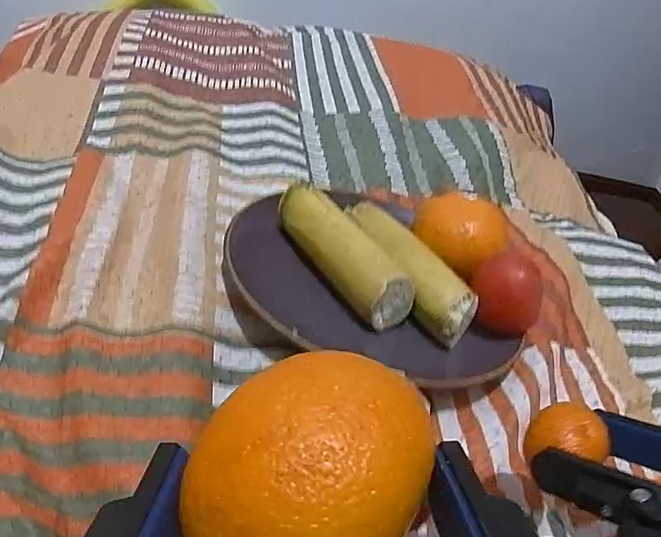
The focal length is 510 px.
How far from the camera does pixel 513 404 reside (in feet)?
0.889

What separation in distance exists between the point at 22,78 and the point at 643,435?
0.532 metres

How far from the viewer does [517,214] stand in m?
0.463

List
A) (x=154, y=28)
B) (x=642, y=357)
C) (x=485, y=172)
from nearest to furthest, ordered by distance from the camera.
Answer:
(x=642, y=357), (x=485, y=172), (x=154, y=28)

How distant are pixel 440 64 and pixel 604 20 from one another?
4.186ft

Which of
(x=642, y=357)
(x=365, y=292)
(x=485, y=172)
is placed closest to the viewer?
(x=365, y=292)

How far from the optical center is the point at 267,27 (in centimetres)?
62.8

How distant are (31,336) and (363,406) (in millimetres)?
210

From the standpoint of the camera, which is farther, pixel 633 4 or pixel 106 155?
pixel 633 4

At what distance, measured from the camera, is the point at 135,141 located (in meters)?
0.394

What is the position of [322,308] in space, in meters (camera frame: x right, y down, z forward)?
(-0.005, 0.023, 0.293)

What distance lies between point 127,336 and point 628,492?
0.235 m

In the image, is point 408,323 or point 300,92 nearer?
point 408,323

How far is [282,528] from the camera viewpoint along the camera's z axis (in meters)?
0.079

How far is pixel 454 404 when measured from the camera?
26.9 centimetres

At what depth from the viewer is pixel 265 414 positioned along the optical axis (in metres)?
0.091

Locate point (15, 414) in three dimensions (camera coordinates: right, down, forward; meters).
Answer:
(-0.149, 0.066, 0.203)

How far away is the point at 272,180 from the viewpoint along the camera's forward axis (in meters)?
0.407

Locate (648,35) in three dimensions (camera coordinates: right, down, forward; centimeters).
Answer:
(115.4, -88.0, 146.8)

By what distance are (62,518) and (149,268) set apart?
157 millimetres

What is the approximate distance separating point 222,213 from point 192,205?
0.080 ft

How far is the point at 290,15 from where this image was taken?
4.121ft

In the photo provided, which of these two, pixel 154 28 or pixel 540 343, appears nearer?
pixel 540 343
